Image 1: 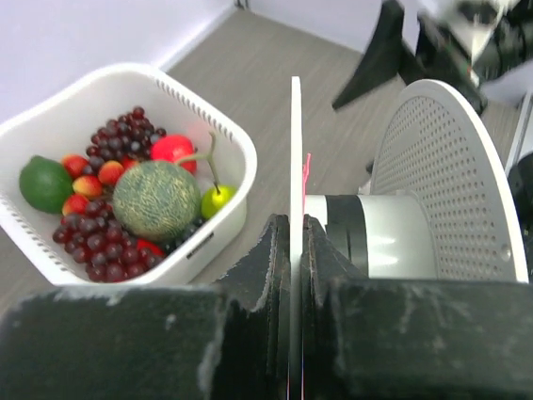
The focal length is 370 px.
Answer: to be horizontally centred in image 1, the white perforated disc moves left.
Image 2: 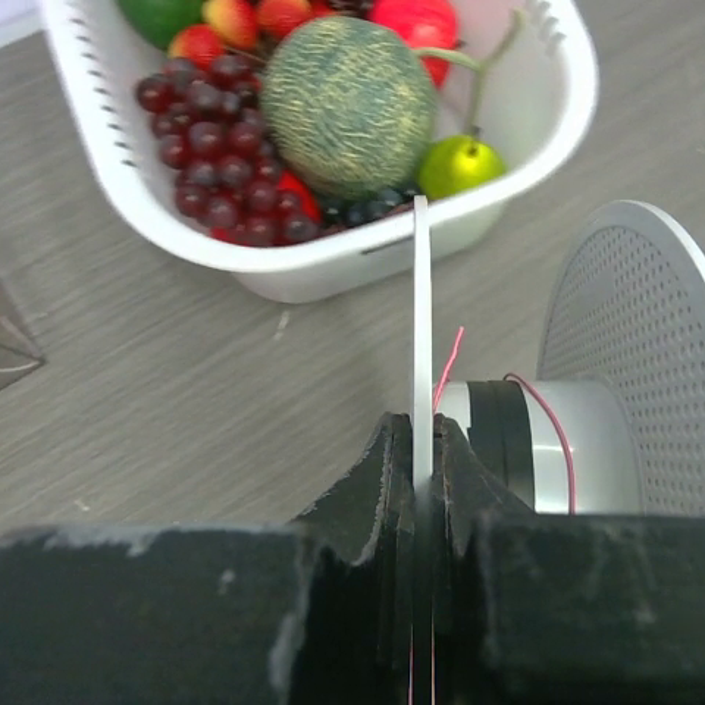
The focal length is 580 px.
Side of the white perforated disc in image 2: right.
